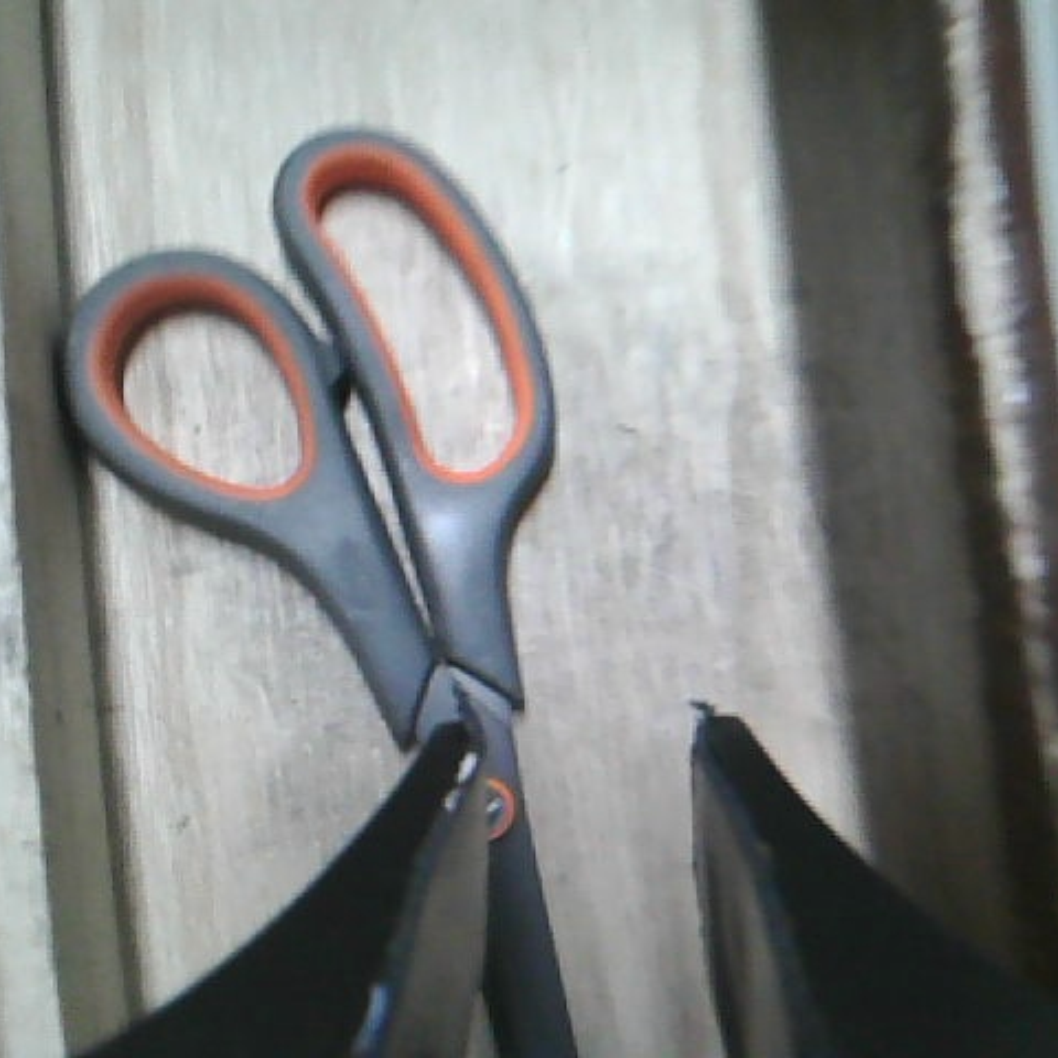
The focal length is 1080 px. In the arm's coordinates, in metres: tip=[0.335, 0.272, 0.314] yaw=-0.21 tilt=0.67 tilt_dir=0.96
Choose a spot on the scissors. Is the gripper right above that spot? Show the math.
Scissors: at (395, 463)
Where the gripper would land: (471, 795)
Offset right in the picture ≈ -0.015 m
Offset up in the picture ≈ 0.058 m
Picture right, in the arm's axes = (cos(yaw), sin(yaw)) = (cos(-0.21), sin(-0.21)) = (0.978, -0.208)
Picture up, in the arm's axes = (-sin(yaw), cos(yaw)) = (0.208, 0.978)
Move = offset right * picture right + offset up * picture up = -0.015 * (0.978, -0.208) + 0.058 * (0.208, 0.978) = (-0.003, 0.060) m
New position = tip + move = (0.335, 0.272) + (-0.003, 0.060) = (0.332, 0.332) m
Distance to move = sqrt((-0.003)^2 + 0.060^2) = 0.060 m
Lined up (within 0.02 m)? 0.060 >= 0.02, so no
